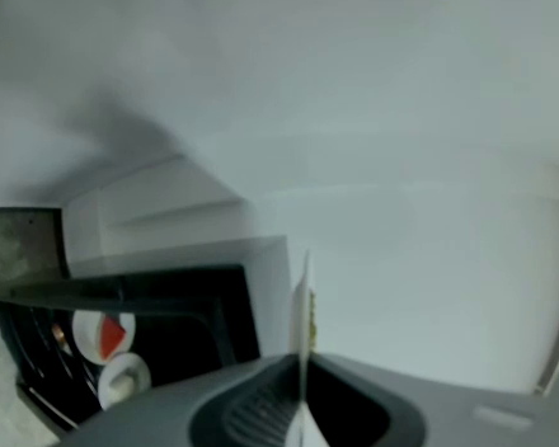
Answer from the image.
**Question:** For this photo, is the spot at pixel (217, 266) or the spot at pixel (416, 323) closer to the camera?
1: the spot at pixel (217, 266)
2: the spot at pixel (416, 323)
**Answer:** 1

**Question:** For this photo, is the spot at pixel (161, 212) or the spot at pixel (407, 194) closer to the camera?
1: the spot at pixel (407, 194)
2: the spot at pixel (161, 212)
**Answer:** 1

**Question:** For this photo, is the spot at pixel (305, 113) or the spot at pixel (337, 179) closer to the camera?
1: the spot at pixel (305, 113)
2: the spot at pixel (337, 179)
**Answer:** 1

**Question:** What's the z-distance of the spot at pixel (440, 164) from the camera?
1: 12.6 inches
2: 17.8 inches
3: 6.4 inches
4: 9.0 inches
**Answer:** 2

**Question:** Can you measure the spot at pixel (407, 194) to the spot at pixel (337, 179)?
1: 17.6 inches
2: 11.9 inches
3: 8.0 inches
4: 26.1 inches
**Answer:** 3

